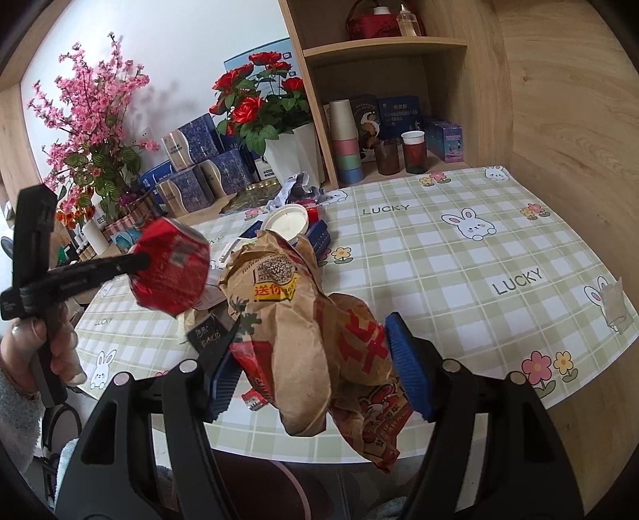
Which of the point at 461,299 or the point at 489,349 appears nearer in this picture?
the point at 489,349

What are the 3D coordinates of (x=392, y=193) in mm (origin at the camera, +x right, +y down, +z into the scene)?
(156, -136, 507)

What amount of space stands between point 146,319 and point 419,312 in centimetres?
46.4

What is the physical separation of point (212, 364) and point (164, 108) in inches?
46.18

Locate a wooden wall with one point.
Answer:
(559, 100)

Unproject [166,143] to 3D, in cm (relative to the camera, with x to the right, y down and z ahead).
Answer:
(-57.0, -41.9, 71.4)

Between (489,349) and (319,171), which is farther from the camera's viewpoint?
(319,171)

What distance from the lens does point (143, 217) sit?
77.0 cm

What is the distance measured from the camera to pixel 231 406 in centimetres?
22.3

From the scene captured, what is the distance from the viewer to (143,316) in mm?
384

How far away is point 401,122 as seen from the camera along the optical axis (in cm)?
73.5

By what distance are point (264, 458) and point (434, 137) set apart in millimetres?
868

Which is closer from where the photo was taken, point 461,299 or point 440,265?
point 461,299

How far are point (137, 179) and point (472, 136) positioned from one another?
1.338m

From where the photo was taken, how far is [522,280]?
0.247 meters

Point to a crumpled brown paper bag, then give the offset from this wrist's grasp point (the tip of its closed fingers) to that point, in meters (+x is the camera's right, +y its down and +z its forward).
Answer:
(303,320), offset (-0.007, -0.014, -0.044)

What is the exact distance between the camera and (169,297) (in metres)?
0.230

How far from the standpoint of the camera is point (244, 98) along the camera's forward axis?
47.0cm

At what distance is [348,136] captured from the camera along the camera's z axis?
22.70 inches
